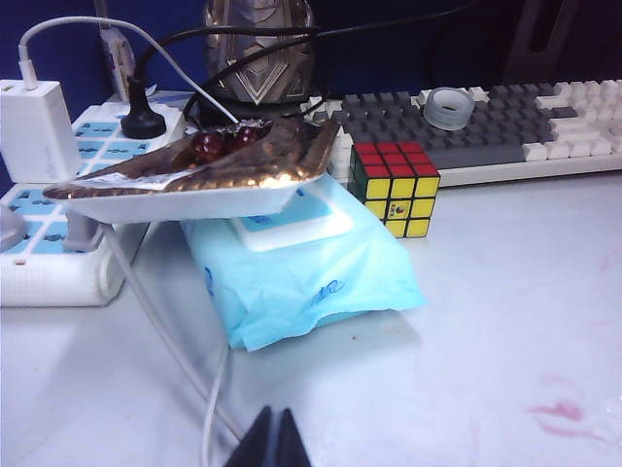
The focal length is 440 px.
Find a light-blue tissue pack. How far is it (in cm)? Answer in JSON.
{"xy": [273, 296], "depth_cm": 24.0}
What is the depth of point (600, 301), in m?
0.30
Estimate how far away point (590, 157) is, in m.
0.42
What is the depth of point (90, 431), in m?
0.22
